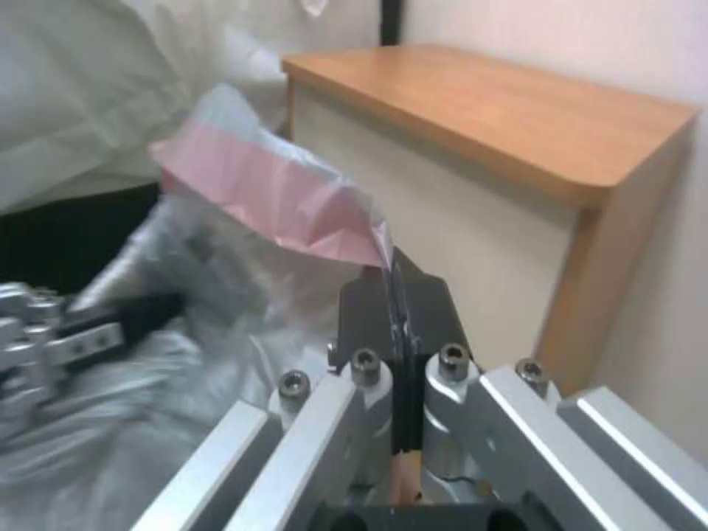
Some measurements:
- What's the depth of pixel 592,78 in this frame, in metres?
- 0.492 m.
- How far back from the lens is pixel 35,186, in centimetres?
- 35.4 cm.
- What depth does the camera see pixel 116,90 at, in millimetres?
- 371 mm.
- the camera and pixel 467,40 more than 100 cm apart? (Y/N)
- N.
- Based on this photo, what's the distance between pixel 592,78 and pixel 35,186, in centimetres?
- 67.8 cm.
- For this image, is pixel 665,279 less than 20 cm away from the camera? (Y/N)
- N.
